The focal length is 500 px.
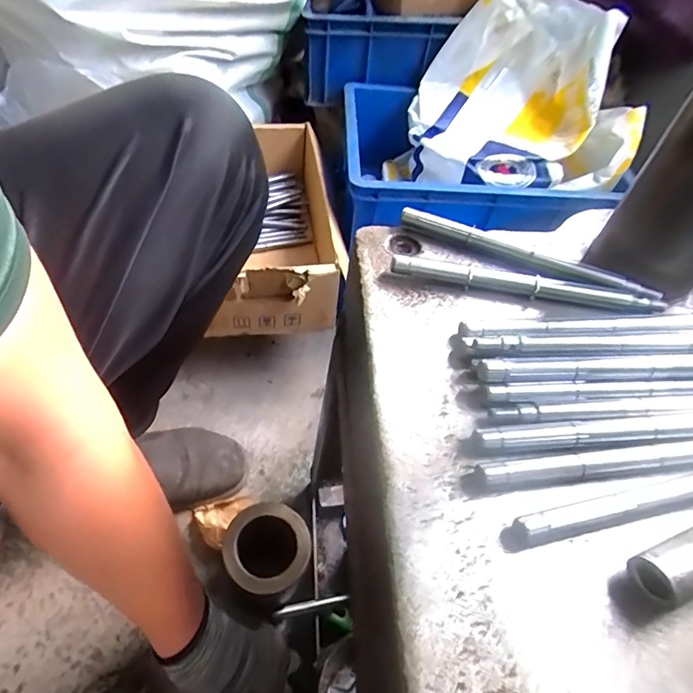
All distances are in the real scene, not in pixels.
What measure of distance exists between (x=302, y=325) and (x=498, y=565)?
1.622ft

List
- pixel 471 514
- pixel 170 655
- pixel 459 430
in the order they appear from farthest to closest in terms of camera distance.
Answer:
pixel 170 655, pixel 459 430, pixel 471 514

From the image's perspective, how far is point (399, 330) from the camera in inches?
11.57

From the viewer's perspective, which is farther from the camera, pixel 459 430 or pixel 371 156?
pixel 371 156

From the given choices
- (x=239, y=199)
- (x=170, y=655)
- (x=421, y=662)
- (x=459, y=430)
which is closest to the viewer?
(x=421, y=662)

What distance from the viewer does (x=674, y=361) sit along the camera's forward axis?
10.72 inches

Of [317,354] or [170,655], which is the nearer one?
[170,655]

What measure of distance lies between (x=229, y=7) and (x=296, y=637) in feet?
2.835

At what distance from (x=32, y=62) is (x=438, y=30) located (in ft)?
2.040

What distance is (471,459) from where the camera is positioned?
243mm

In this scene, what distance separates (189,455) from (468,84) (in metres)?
0.677

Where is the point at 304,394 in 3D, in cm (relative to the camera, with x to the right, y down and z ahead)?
(-6.6, 7.4, 77.1)

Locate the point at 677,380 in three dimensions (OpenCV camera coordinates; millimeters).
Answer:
(171, 17, 272)

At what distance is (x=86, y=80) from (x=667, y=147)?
2.561ft

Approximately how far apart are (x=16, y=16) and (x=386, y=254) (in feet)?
2.526

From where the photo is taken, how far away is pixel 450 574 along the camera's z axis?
0.697 feet

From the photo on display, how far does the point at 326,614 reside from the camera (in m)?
0.563

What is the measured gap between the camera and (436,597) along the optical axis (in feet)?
0.675

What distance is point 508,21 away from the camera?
2.440 ft

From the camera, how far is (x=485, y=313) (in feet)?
1.031

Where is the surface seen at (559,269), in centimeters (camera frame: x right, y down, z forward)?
(13.2, -4.8, 32.1)

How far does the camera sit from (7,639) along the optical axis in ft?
1.747

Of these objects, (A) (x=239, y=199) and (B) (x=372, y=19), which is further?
(B) (x=372, y=19)
